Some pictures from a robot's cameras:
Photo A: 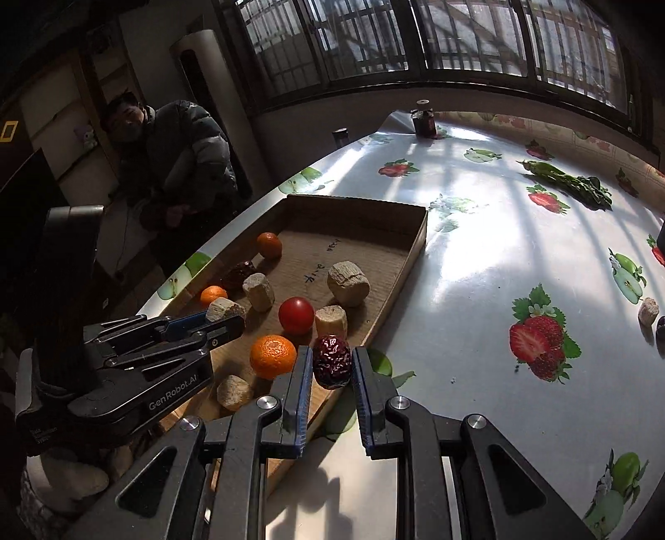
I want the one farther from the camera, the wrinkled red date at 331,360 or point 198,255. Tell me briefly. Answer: Farther: point 198,255
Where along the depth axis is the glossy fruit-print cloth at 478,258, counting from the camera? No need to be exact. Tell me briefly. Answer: About 23cm from the camera.
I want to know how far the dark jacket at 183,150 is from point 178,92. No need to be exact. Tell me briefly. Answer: About 102cm.
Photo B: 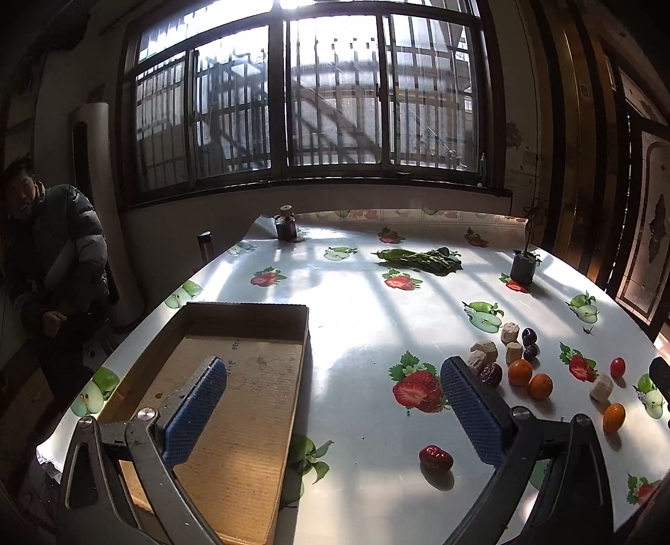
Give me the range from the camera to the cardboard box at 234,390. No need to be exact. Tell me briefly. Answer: Looks like 26cm.
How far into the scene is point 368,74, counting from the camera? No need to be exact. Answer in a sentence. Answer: Its depth is about 111cm.
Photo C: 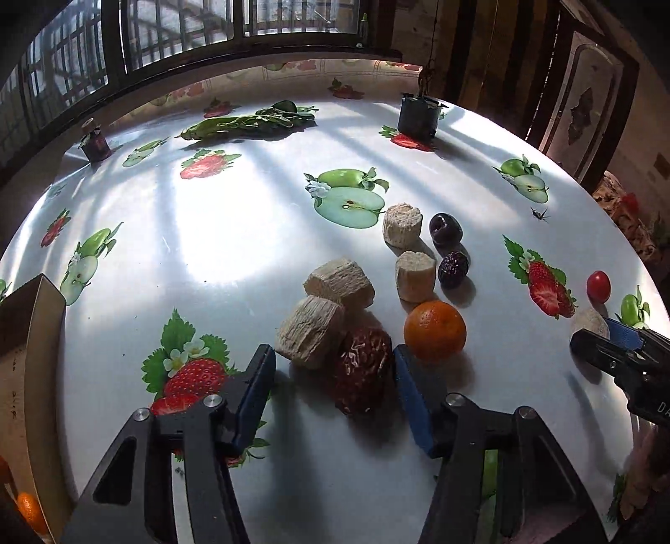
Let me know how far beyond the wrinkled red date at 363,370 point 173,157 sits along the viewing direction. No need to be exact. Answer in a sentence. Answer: The gap is 17cm.
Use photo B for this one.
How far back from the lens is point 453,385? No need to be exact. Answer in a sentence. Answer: The depth is 10cm.
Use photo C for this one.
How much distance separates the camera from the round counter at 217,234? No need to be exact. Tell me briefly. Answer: Estimated at 18cm.
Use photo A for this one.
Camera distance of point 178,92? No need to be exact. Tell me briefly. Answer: Roughly 116cm from the viewpoint.
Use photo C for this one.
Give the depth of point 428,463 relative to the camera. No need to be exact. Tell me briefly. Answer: 10cm or so.
